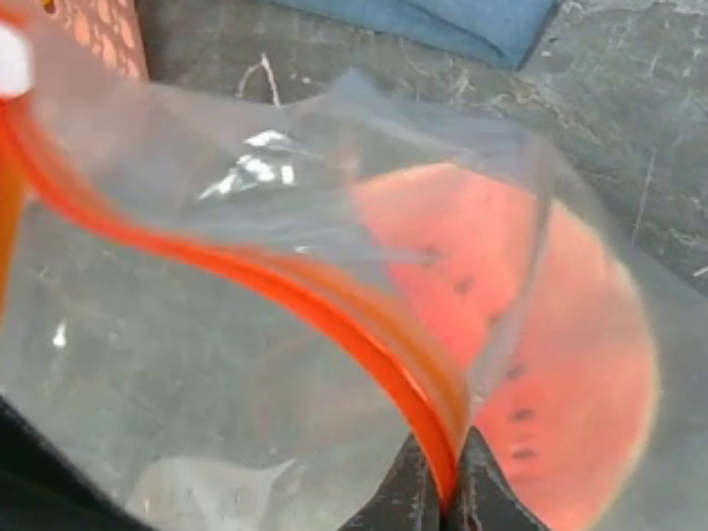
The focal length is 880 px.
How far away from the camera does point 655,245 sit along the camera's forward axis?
36.3cm

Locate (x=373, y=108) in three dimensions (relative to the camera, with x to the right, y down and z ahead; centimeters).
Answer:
(1.0, -7.2, 41.5)

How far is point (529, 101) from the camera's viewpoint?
0.394 m

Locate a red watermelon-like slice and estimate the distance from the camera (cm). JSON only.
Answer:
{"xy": [559, 348], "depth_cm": 35.8}

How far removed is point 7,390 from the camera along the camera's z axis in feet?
1.448

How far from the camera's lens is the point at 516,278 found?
37.0 centimetres

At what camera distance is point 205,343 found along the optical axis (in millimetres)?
415

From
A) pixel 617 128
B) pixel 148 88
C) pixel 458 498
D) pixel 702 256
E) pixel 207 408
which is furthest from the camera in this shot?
pixel 148 88

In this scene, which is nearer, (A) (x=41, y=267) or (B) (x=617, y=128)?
(B) (x=617, y=128)

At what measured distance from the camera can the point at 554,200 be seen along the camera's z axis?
1.236ft

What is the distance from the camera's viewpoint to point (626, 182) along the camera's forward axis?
0.373 m

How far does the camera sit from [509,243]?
0.376 metres

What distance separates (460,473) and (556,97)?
0.302 m

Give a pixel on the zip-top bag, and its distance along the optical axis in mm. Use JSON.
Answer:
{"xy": [222, 395], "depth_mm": 406}

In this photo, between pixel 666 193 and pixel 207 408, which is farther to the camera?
pixel 207 408

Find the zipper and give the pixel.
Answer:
(301,296)

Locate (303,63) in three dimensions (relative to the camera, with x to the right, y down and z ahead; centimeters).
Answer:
(-2.3, -9.6, 43.3)

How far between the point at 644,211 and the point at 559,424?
0.099 metres

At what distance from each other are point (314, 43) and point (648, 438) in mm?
241

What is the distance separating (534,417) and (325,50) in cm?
20.2
